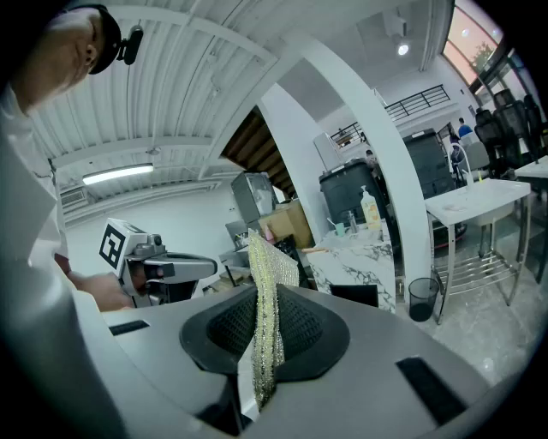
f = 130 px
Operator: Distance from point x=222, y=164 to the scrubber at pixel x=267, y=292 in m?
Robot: 3.08 m
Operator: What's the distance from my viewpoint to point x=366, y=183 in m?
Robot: 1.06 m
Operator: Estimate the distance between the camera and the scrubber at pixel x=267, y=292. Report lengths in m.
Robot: 0.10 m
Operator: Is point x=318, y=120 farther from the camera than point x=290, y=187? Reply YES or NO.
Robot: YES
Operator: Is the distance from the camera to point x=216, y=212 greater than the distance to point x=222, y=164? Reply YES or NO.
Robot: YES
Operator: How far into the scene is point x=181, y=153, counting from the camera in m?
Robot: 2.07 m
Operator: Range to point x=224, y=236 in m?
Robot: 3.49 m
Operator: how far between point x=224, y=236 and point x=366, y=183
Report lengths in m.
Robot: 3.39 m
